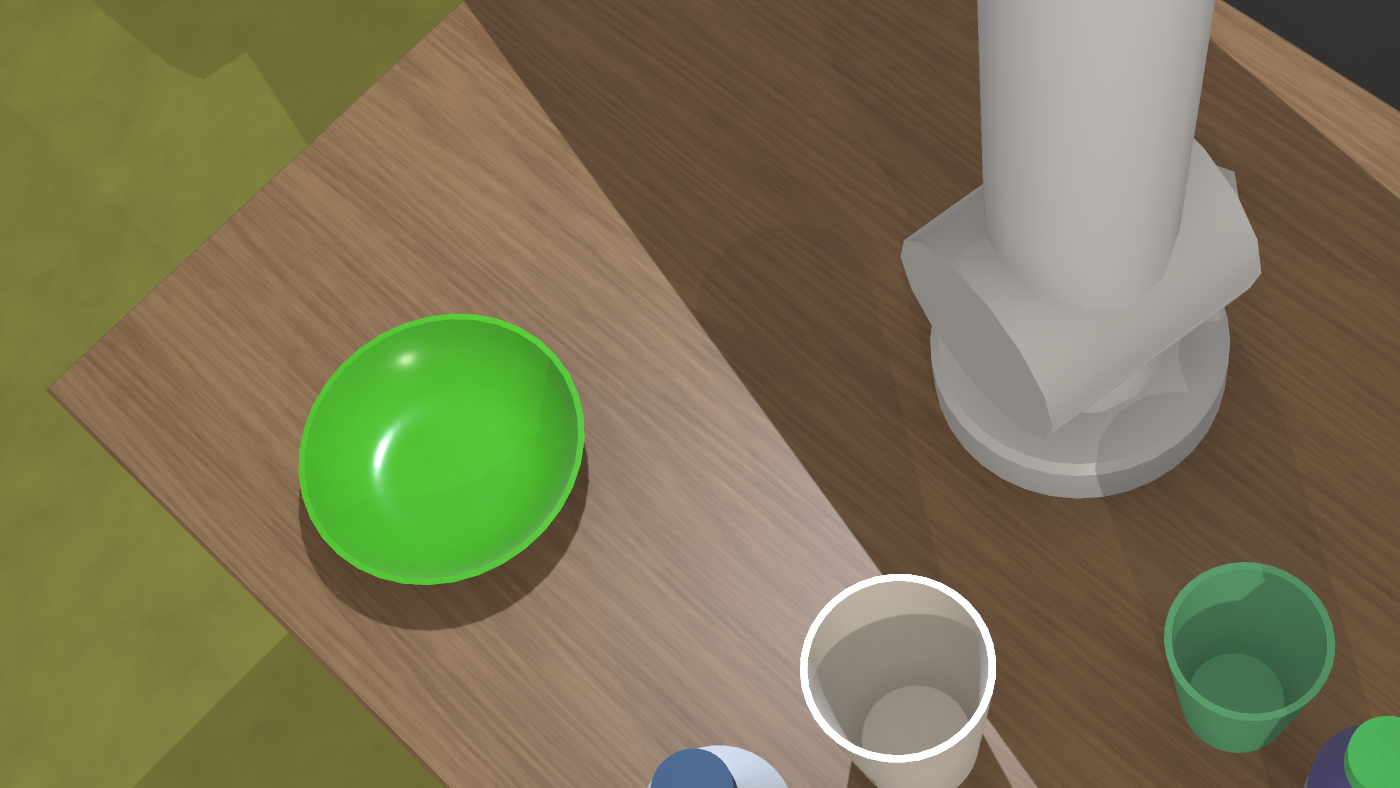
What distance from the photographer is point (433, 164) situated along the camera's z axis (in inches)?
43.19

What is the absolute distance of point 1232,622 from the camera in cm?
89.2

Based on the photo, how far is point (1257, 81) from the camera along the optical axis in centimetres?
103.8

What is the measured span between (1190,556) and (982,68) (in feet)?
1.004

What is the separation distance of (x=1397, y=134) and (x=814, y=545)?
34.5 centimetres

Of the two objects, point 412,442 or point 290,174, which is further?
point 290,174

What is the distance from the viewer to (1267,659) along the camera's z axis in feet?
2.980

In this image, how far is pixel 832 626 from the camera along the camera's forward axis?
0.854 metres

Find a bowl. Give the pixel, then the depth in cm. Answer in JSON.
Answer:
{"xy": [441, 449], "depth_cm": 102.2}

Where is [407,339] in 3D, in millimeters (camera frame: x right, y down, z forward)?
(-142, -27, 1026)

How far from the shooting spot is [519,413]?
1.022 meters

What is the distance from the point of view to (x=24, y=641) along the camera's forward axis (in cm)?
182.0

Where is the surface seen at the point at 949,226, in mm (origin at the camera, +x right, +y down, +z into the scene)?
(103, -69, 868)

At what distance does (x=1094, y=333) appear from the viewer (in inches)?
33.48

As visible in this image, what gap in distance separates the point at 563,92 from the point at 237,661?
0.841 meters

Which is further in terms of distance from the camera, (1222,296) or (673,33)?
(673,33)

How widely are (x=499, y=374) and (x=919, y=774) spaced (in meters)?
0.305

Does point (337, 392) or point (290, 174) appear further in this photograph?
point (290, 174)
